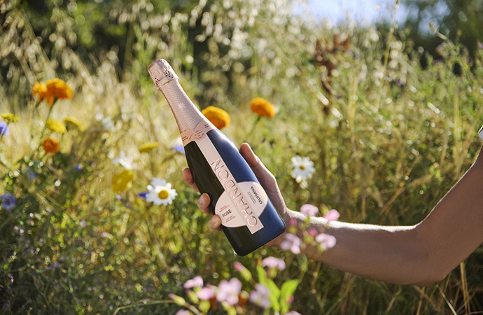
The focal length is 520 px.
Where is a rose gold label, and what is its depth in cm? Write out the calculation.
Location: (234, 193)
Edge pixels: (201, 138), (257, 230)
Apparent size = sqrt((257 - 201)^2 + (230 - 138)^2) = 108 px
True size ≈ 15.0 cm
Depth = focal length * true size / apparent size = 520 * 15.0 / 108 = 72.2 cm
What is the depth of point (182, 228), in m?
1.026
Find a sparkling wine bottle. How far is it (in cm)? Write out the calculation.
Location: (220, 170)
Edge pixels: (154, 62), (263, 243)
Apparent size = sqrt((263 - 154)^2 + (243 - 62)^2) = 211 px
True size ≈ 31.0 cm
Depth = focal length * true size / apparent size = 520 * 31.0 / 211 = 76.4 cm
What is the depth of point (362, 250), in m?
0.752
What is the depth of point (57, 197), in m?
0.980
